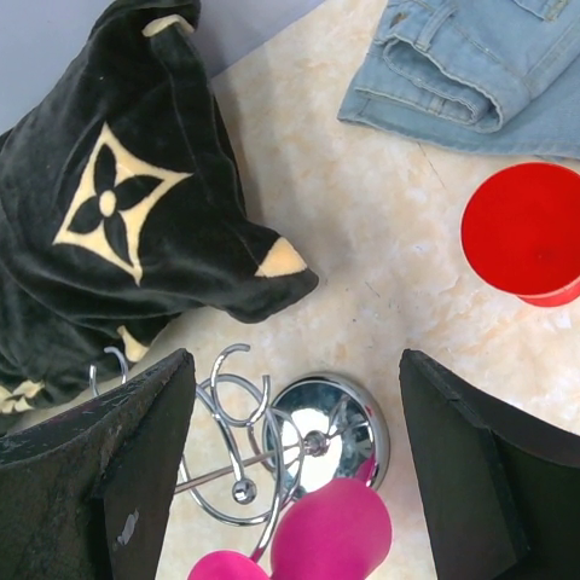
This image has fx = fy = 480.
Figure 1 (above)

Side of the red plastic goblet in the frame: right.
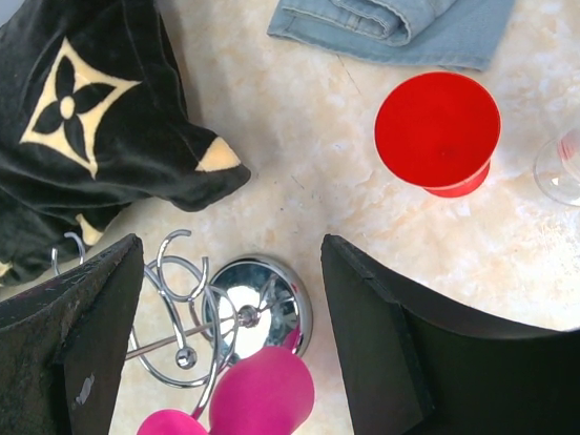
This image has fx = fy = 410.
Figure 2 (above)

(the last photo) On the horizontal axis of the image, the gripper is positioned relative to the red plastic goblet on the left.
